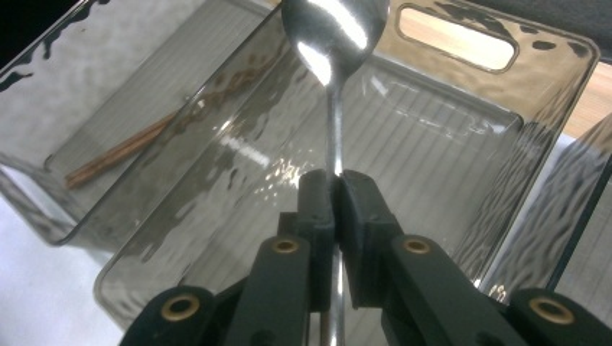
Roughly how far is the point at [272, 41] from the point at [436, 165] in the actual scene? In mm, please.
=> 151 millimetres.
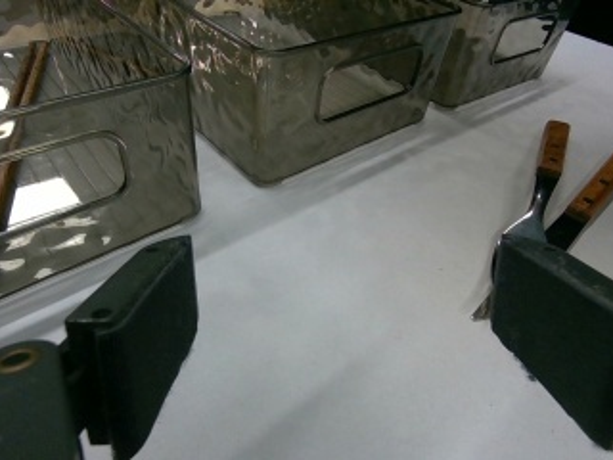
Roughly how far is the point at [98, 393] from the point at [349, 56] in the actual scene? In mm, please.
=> 192 millimetres.
